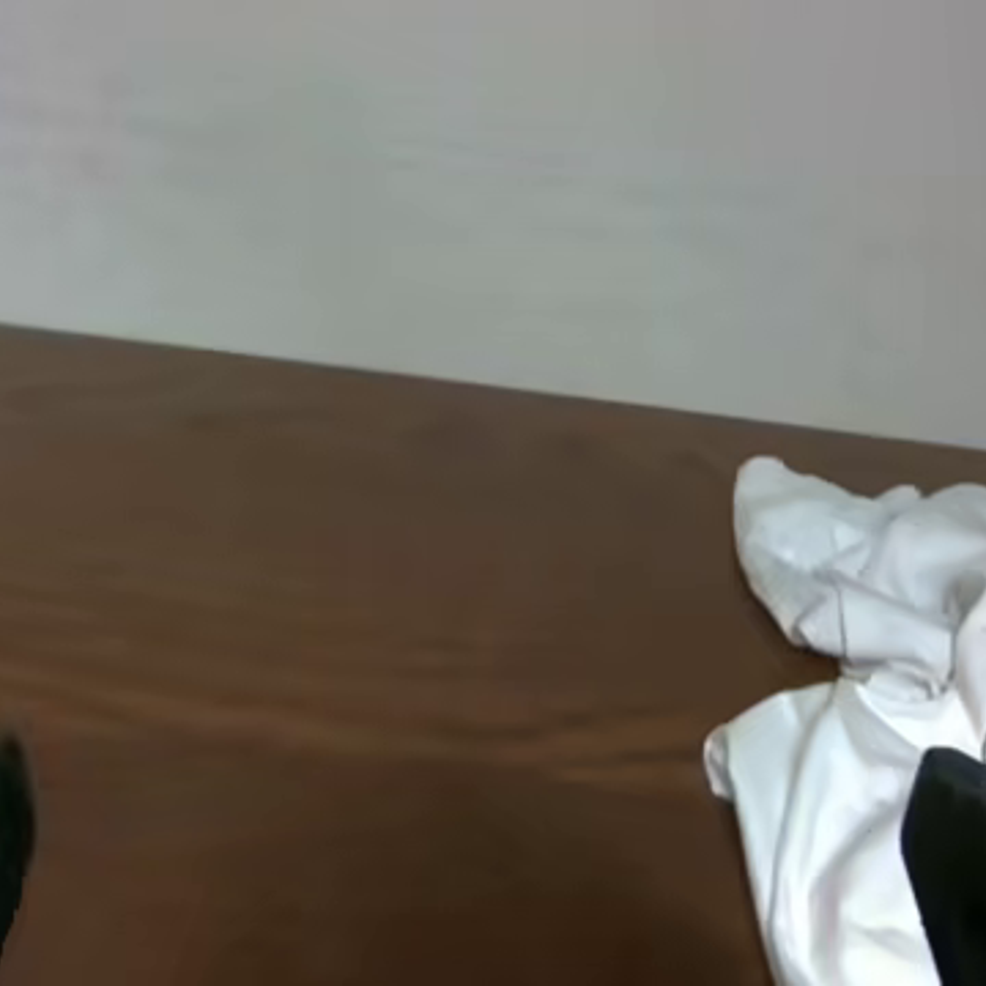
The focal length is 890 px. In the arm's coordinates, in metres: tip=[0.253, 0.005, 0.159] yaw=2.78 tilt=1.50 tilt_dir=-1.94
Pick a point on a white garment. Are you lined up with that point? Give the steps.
White garment: at (970, 683)
Spot straight below the gripper: below the picture
Offset right in the picture ≈ 0.210 m
Offset up in the picture ≈ 0.205 m
Picture right, in the arm's axes = (cos(yaw), sin(yaw)) = (cos(2.78), sin(2.78)) = (-0.935, 0.354)
Picture up, in the arm's axes = (-sin(yaw), cos(yaw)) = (-0.354, -0.935)
Move = offset right × picture right + offset up × picture up = 0.210 × (-0.935, 0.354) + 0.205 × (-0.354, -0.935) = (-0.269, -0.117) m
Goal = tip + move = (0.253, 0.005) + (-0.269, -0.117) = (-0.016, -0.112) m
Distance to move = √((-0.269)² + (-0.117)²) = 0.293 m
Lined up (within 0.02 m)? 0.293 ≥ 0.02, so no
